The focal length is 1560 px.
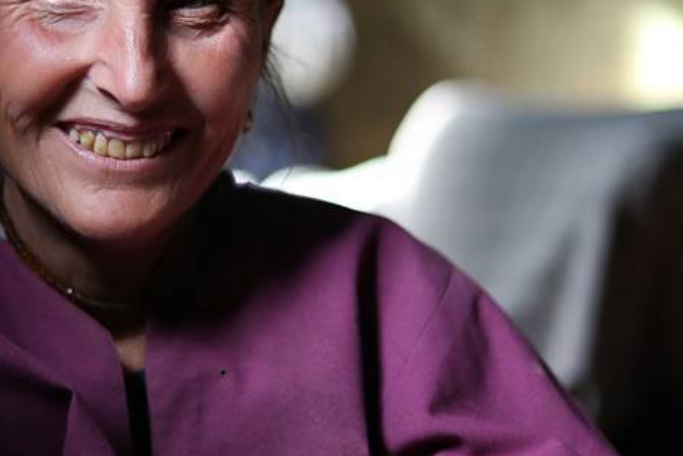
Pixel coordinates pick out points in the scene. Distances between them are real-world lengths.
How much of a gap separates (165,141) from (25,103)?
117mm

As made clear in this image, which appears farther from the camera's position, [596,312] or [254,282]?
[596,312]

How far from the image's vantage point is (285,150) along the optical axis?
1.86 metres

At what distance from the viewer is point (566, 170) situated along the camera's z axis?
336cm

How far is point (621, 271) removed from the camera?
3.24 metres

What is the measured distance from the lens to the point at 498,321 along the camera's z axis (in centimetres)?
138

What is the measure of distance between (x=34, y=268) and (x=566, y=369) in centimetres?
204

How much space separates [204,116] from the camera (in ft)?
4.11

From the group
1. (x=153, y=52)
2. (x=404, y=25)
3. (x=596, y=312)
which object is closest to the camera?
(x=153, y=52)

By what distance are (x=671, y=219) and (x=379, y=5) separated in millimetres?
2739

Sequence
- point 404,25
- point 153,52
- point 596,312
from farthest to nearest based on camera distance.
point 404,25
point 596,312
point 153,52

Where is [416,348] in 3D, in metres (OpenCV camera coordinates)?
(0.06, 0.10, 1.32)

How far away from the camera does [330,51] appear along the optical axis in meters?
5.20

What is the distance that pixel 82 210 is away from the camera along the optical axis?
124 cm

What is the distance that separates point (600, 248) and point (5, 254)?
206 cm

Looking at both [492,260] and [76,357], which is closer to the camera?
[76,357]

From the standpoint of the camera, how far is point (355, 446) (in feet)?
4.21

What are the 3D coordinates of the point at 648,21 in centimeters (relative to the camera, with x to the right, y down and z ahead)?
(118, -80, 613)

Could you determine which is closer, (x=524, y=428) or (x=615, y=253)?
(x=524, y=428)

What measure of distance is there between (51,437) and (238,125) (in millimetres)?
296

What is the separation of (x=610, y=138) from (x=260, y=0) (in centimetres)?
213

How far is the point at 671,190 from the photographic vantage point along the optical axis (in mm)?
3244

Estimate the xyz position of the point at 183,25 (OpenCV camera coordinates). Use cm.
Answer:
(-13, -16, 123)
